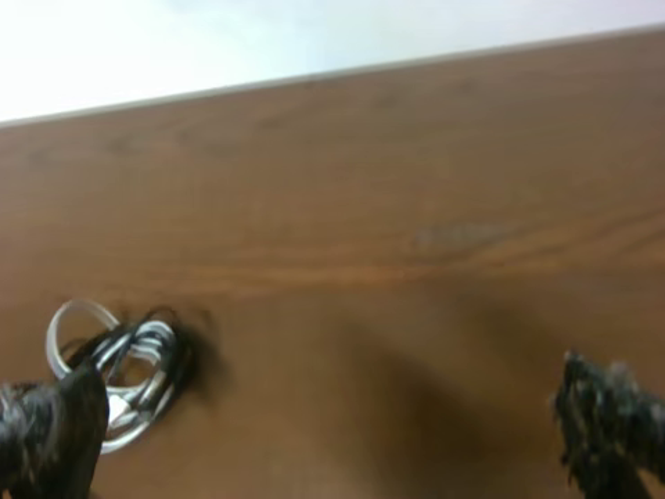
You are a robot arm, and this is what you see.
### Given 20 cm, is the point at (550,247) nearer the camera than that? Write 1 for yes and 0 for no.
0

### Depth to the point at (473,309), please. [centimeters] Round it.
31 cm

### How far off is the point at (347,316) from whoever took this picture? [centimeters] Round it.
32 cm

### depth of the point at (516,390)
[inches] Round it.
11 in

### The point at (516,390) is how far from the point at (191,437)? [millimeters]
200 mm

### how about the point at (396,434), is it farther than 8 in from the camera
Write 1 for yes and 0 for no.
1

